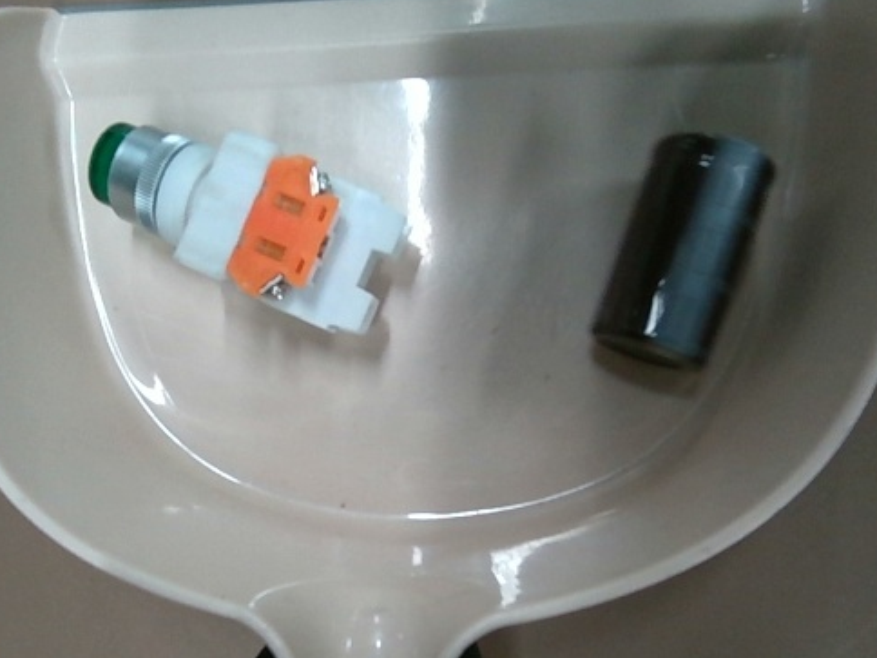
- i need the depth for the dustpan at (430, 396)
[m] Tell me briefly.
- In camera coordinates, the dustpan at (430, 396) has a depth of 0.20 m.
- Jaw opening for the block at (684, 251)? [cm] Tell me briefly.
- The width across the block at (684, 251) works out to 3 cm.
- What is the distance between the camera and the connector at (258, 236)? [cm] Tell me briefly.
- The estimated depth of the connector at (258, 236) from the camera is 18 cm.
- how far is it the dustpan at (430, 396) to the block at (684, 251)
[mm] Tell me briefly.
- The dustpan at (430, 396) and the block at (684, 251) are 76 mm apart.
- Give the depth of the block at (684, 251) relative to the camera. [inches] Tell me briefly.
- From the lens, the block at (684, 251) is about 7 in away.
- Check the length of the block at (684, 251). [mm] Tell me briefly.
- The longest measurement of the block at (684, 251) is around 58 mm.
